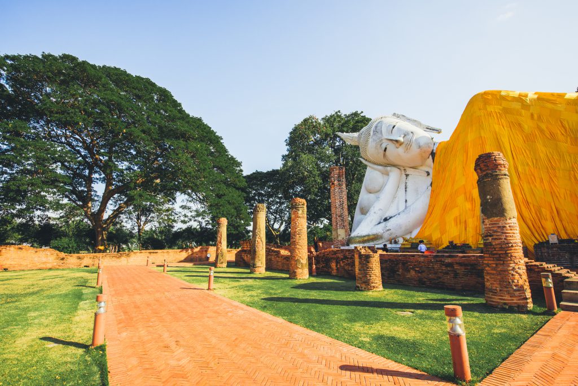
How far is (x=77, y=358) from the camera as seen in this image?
12.2 feet

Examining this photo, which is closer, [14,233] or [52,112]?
[52,112]

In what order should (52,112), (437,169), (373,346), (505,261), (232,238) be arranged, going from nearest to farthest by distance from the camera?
(373,346) < (505,261) < (437,169) < (52,112) < (232,238)

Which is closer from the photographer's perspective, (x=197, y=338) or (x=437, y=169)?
(x=197, y=338)

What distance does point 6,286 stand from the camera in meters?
9.87

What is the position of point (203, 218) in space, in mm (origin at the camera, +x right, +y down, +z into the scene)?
(-8096, 2405, 26266)

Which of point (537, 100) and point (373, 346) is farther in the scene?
point (537, 100)

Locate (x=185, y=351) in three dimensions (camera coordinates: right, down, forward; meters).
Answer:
(-1.50, 2.31, 4.04)

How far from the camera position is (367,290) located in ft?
26.6

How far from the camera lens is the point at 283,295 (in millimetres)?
7742

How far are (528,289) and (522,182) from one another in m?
7.34

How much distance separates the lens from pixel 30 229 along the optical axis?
23.4 m

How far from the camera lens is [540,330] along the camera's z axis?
4309 mm

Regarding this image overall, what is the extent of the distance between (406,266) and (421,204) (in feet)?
25.2

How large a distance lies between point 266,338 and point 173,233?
32545 mm

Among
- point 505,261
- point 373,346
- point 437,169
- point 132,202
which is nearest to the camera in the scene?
point 373,346

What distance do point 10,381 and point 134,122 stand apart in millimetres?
21846

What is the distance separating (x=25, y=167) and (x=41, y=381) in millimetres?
20206

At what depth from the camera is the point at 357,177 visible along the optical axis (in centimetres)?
2983

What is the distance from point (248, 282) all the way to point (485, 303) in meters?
7.37

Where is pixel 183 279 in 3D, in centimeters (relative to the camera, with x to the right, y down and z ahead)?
(-439, 360, 1157)

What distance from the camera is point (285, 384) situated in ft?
10.2

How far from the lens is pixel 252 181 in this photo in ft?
114
